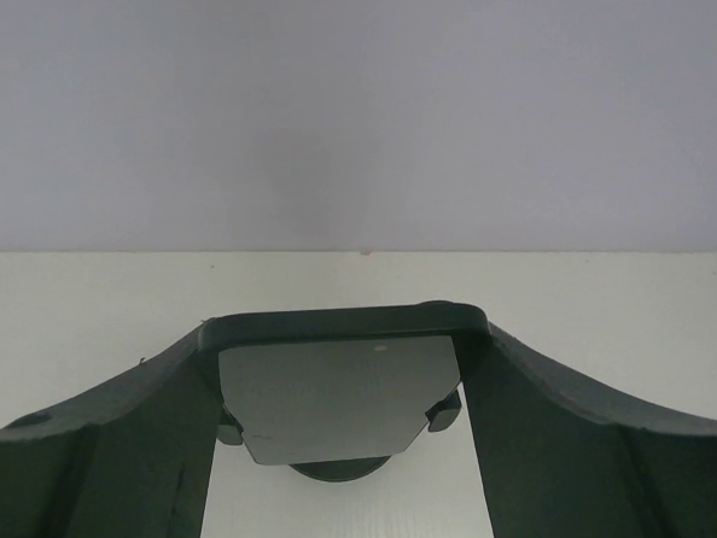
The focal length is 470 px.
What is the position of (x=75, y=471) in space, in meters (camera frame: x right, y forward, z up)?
(-0.039, 0.063, -0.028)

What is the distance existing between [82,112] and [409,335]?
0.26 metres

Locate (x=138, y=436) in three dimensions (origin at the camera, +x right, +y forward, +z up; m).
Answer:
(-0.038, 0.081, -0.029)

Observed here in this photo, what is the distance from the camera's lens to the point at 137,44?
23.4 cm

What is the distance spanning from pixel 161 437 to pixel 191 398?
17mm

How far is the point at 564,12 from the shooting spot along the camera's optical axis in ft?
0.76

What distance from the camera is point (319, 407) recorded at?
0.15 metres

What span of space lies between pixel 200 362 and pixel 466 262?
1.177 feet

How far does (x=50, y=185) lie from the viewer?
1.080 feet

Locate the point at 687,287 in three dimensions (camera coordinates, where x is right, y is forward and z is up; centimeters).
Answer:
(31.7, 45.6, -1.8)

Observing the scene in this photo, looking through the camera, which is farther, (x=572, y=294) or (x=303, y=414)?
(x=572, y=294)

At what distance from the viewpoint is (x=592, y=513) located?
69mm

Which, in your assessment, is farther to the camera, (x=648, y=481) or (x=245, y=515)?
(x=245, y=515)

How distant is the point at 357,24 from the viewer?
0.23m

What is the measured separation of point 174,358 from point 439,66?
0.22 metres

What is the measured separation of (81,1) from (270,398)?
0.21 meters

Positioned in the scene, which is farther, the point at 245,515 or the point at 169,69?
the point at 245,515

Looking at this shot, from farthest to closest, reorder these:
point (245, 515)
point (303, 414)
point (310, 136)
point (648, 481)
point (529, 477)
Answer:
point (245, 515), point (310, 136), point (303, 414), point (529, 477), point (648, 481)

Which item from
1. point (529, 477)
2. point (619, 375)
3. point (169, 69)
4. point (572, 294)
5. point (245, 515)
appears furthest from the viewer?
point (572, 294)

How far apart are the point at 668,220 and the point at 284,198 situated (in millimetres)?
331

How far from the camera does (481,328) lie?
0.370ft

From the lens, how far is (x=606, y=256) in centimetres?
46.1

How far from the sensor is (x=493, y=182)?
351 mm
